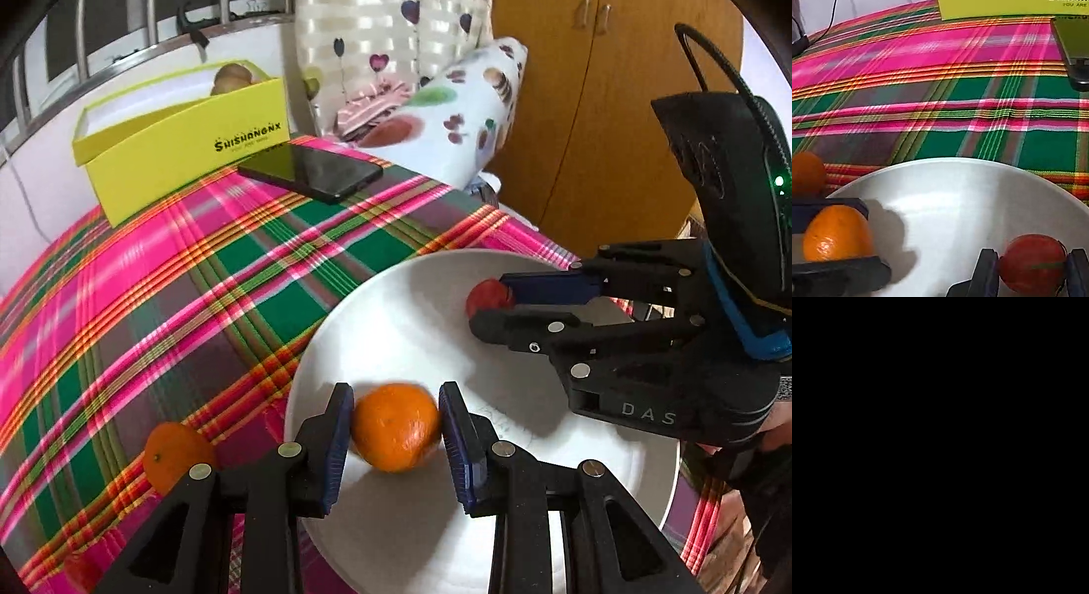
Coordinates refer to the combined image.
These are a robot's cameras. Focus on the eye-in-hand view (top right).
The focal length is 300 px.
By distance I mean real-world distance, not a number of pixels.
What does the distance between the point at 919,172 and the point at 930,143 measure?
58mm

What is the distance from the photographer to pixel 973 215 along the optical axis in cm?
14.8

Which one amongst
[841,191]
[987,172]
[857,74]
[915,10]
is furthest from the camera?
[915,10]

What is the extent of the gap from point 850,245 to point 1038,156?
0.391 ft

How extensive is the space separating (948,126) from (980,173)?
0.276 feet

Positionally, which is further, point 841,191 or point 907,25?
point 907,25

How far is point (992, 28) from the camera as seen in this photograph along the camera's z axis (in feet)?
1.193

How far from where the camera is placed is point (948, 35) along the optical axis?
378 millimetres

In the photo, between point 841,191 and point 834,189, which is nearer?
point 841,191

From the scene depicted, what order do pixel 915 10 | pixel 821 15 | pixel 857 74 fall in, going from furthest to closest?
pixel 821 15 → pixel 915 10 → pixel 857 74

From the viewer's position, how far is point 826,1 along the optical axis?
728 mm

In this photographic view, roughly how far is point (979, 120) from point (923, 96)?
7.3 cm

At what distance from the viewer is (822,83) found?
391mm

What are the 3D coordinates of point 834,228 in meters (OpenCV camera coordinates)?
(-0.049, 0.033, 0.126)

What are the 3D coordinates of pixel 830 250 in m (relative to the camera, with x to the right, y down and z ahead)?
(-0.051, 0.042, 0.122)

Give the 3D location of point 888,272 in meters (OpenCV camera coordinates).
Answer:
(-0.025, 0.051, 0.122)

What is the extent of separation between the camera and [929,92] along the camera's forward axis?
0.899 ft

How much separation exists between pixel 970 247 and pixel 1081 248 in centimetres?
5.4

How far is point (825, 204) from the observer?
14.4 cm

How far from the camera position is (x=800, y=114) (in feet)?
1.129

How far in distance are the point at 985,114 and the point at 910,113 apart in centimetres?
6.8

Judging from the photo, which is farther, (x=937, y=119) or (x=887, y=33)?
(x=887, y=33)

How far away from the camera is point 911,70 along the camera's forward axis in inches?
12.72
